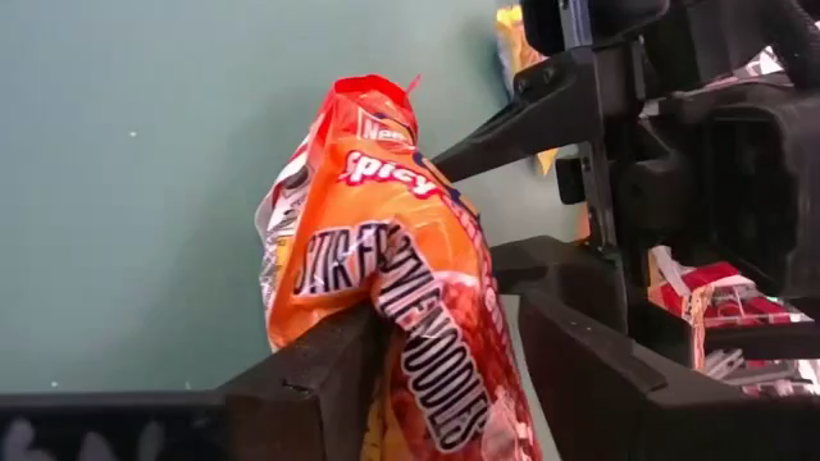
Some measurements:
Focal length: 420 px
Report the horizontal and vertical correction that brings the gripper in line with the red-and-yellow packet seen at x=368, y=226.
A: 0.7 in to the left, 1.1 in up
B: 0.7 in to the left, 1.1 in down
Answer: A
